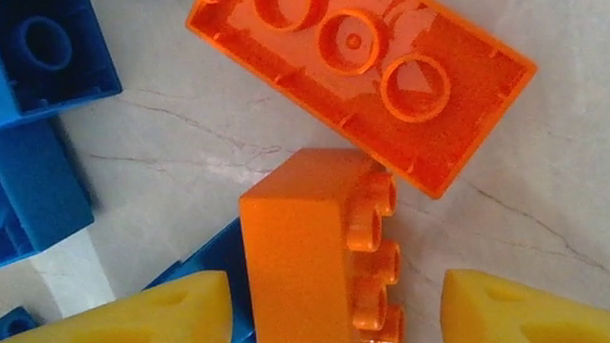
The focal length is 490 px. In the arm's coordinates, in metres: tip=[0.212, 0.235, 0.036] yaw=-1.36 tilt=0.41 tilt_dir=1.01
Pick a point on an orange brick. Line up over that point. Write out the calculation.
Orange brick: pixel (301, 259)
Spot straight below the gripper: (334, 295)
Gap right in the picture ≈ -0.004 m
Gap up in the picture ≈ 0.010 m
Picture right, in the arm's axes = (cos(yaw), sin(yaw)) = (cos(-1.36), sin(-1.36)) = (0.209, -0.978)
Picture up, in the arm's axes = (-sin(yaw), cos(yaw)) = (0.978, 0.209)
Move = gap right * picture right + gap up * picture up = -0.004 * (0.209, -0.978) + 0.010 * (0.978, 0.209) = (0.009, 0.006) m
New position = tip + move = (0.212, 0.235) + (0.009, 0.006) = (0.221, 0.241) m
Length of the move = sqrt(0.009^2 + 0.006^2) = 0.011 m
Already lined up (within 0.02 m)? 0.011 < 0.02, so yes
